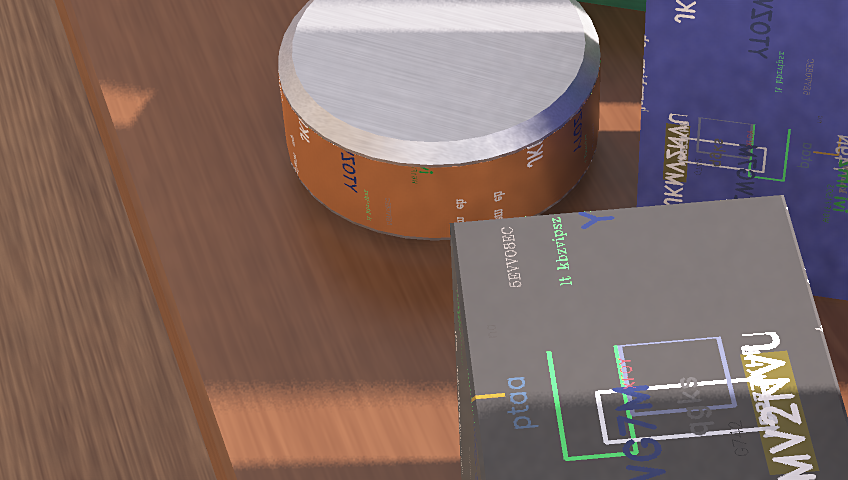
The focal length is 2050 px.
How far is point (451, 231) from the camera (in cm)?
41.9
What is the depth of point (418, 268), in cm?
53.0
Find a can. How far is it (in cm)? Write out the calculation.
Position in the image: (439, 108)
Opposite edges: (284, 120), (598, 120)
Apparent size = 598 − 284 = 314 px
True size ≈ 8.2 cm
Distance = focal length × true size / apparent size = 2050 × 8.2 / 314 = 53.5 cm
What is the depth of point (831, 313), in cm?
51.4
